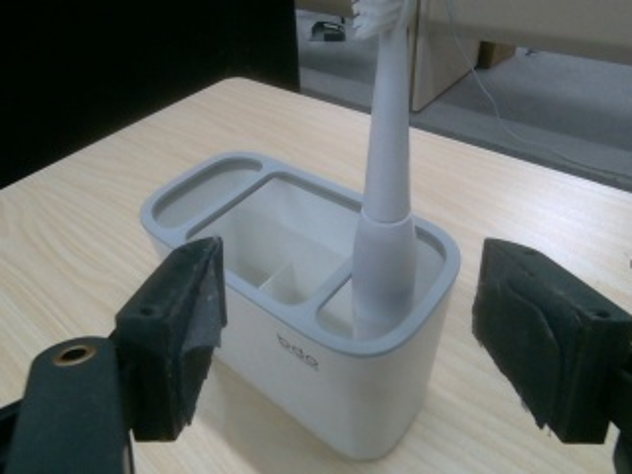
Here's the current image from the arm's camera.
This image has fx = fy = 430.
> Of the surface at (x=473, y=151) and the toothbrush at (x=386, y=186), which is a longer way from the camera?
The surface at (x=473, y=151) is more distant.
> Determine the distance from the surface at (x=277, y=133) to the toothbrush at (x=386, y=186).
Straight line: 0.373 meters.
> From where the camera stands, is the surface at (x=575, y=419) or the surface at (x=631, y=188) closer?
Pretty sure it's the surface at (x=575, y=419).
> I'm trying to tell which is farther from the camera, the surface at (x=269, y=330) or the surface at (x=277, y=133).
The surface at (x=277, y=133) is farther.
